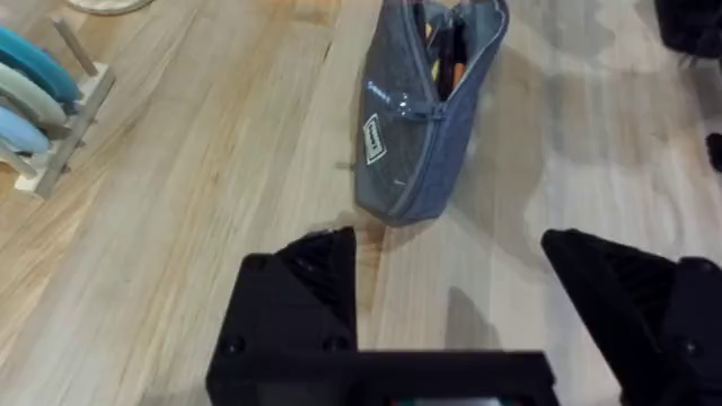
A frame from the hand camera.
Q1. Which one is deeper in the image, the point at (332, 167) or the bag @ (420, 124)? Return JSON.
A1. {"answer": "point at (332, 167)"}

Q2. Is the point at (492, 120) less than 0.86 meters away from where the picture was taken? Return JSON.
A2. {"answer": true}

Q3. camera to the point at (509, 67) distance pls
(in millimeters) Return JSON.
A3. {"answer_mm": 440}

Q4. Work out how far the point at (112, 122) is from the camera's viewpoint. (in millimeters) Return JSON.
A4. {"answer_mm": 349}

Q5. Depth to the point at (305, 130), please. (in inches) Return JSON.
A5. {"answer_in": 14.6}

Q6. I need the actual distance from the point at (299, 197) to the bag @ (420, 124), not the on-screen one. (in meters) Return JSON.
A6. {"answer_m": 0.120}

